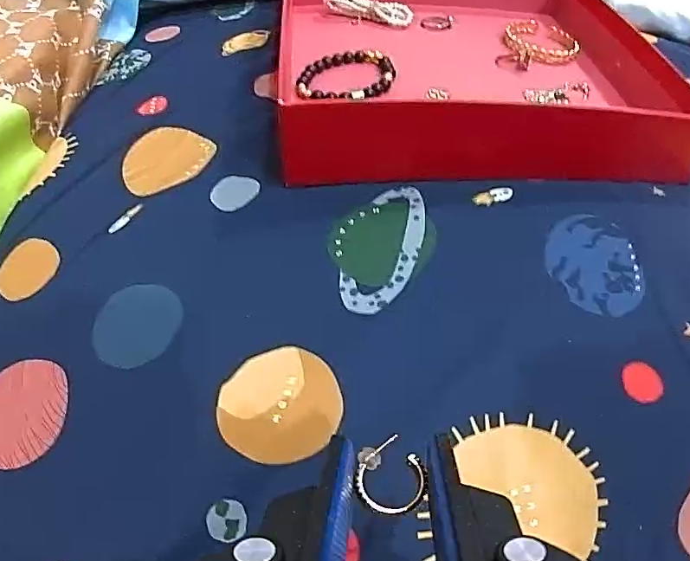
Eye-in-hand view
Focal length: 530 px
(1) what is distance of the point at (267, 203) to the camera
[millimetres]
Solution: 249 mm.
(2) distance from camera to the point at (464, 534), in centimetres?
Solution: The camera is 7.9 cm from the point at (464, 534).
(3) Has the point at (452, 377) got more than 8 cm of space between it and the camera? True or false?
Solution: True.
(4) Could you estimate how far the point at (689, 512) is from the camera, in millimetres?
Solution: It's roughly 154 mm from the lens.
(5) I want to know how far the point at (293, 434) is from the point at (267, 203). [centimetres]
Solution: Somewhere around 11.5 cm.
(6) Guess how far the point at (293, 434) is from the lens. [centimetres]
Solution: 17.9 cm.
